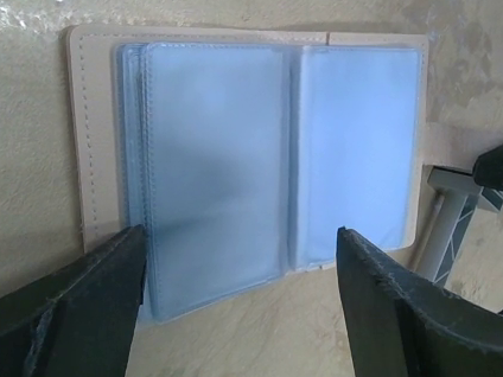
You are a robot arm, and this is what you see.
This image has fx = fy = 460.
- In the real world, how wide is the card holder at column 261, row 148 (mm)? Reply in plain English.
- The card holder at column 261, row 148 is approximately 96mm in width.
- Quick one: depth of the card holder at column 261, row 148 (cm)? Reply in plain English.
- The range from the camera to the card holder at column 261, row 148 is 17.8cm.
